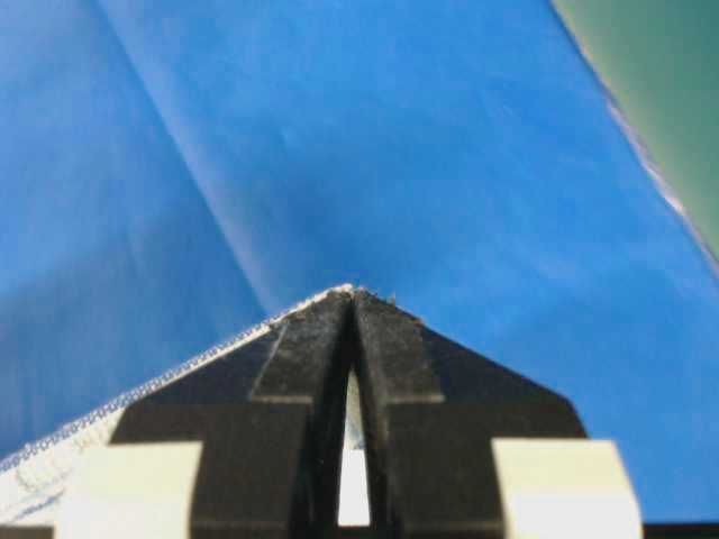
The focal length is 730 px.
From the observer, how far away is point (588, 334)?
0.281 metres

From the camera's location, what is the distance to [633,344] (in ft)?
0.923

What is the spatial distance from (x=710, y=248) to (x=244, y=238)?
186 millimetres

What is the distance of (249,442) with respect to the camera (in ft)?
0.246

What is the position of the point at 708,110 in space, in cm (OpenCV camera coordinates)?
(15.0, -7.2, 31.0)

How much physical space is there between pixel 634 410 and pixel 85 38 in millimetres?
258

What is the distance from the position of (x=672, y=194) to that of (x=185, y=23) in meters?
0.211

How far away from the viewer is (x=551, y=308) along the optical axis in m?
0.282

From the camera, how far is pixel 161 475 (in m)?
0.070

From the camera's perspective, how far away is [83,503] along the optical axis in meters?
0.067

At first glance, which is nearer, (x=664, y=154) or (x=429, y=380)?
(x=429, y=380)

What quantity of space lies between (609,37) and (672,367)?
14.3 centimetres

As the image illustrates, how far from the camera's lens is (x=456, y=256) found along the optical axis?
283mm

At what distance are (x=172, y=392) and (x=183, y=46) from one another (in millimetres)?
238

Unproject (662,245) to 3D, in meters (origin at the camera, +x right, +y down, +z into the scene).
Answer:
(0.123, -0.014, 0.293)

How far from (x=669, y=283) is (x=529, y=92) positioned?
0.096 meters

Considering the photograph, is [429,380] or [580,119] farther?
[580,119]

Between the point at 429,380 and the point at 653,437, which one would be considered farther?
the point at 653,437

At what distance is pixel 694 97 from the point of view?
0.311 metres

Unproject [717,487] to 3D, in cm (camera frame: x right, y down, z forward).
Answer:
(13.5, 7.8, 27.1)

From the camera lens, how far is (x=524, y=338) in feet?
0.911
